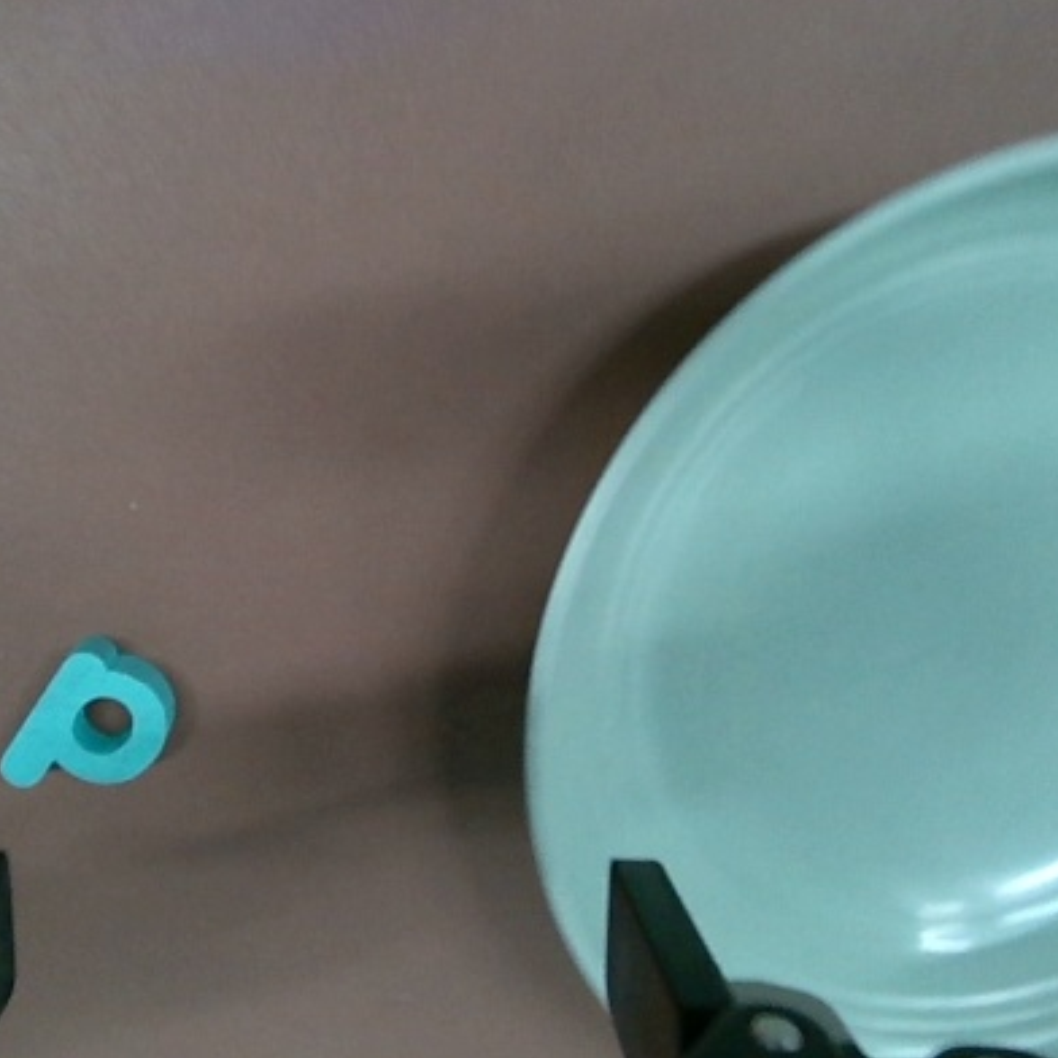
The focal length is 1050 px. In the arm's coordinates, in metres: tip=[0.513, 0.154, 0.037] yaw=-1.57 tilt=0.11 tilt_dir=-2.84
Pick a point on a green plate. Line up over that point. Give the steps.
Green plate: pixel (813, 662)
Going straight down, the gripper lands at: (322, 757)
Offset right in the image ~ 0.096 m
Offset up in the image ~ 0.019 m
Image right, in the arm's axes = (cos(yaw), sin(yaw)) = (cos(-1.57), sin(-1.57)) = (0.001, -1.000)
Image up, in the arm's axes = (-sin(yaw), cos(yaw)) = (1.000, 0.001)
Move = offset right * image right + offset up * image up = 0.096 * (0.001, -1.000) + 0.019 * (1.000, 0.001) = (0.019, -0.096) m
New position = tip + move = (0.513, 0.154) + (0.019, -0.096) = (0.532, 0.058) m
Length of the move = sqrt(0.019**2 + (-0.096)**2) = 0.098 m
Lined up already (within 0.02 m)? 0.098 >= 0.02, so no
